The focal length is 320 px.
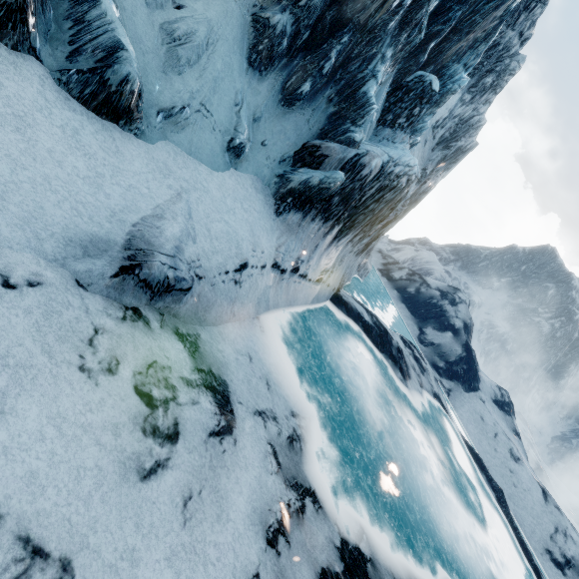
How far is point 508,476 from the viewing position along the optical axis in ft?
83.4

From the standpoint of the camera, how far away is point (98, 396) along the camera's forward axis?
3737 mm

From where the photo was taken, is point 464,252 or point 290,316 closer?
point 290,316

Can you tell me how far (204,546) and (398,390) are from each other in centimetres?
1481

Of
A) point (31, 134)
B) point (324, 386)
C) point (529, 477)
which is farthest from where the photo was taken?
point (529, 477)

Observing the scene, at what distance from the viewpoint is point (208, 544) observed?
3.90 meters

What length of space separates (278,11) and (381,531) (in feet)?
42.4

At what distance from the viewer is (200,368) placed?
5436 millimetres

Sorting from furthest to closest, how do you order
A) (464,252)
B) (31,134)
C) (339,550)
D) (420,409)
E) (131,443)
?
(464,252)
(420,409)
(339,550)
(31,134)
(131,443)

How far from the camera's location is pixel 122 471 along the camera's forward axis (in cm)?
352

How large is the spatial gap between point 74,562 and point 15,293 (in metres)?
2.80

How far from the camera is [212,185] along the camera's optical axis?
24.2ft

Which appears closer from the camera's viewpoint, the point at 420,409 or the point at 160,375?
the point at 160,375

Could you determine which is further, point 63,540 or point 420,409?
point 420,409

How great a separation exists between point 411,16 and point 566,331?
267ft

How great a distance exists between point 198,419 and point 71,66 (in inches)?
222

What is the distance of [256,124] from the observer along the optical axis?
331 inches

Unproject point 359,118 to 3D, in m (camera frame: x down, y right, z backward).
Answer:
(-4.94, 2.04, -9.37)

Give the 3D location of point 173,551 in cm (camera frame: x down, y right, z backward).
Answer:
(296, -131, -353)

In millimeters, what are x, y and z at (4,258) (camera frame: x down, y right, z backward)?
(-361, -3314, -3729)

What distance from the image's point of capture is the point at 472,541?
13780 mm

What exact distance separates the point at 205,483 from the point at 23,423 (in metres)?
2.33

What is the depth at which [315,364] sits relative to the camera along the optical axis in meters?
10.7
